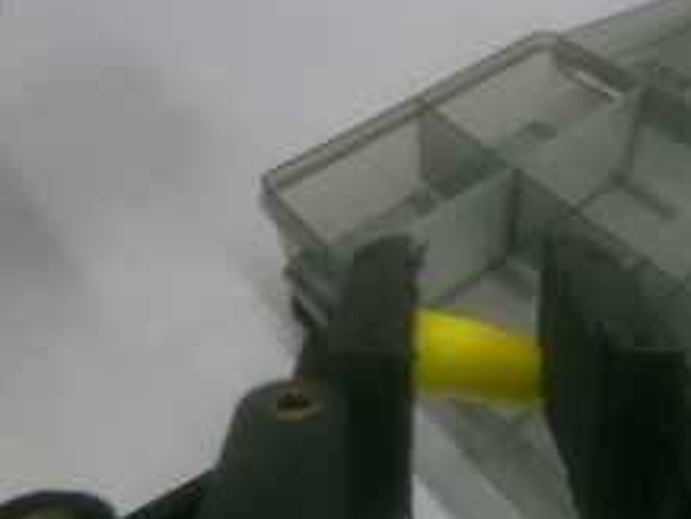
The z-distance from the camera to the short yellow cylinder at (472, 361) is 9.0 centimetres.
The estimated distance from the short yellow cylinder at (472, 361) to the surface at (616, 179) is 19.5 centimetres.
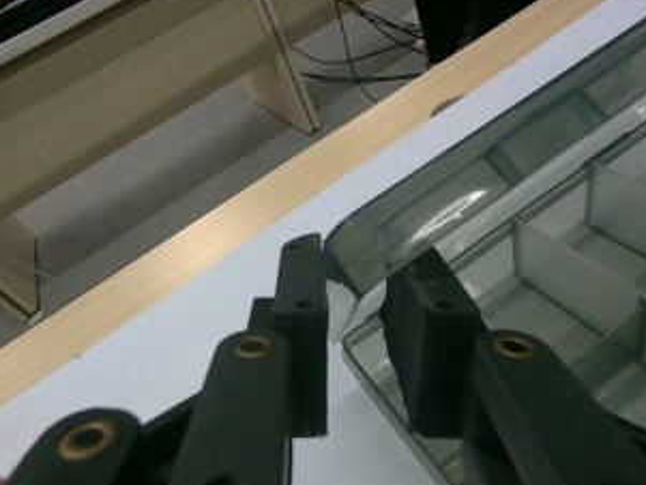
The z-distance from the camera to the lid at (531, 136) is 9.0 centimetres.
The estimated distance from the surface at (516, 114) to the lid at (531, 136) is 0.5 centimetres.
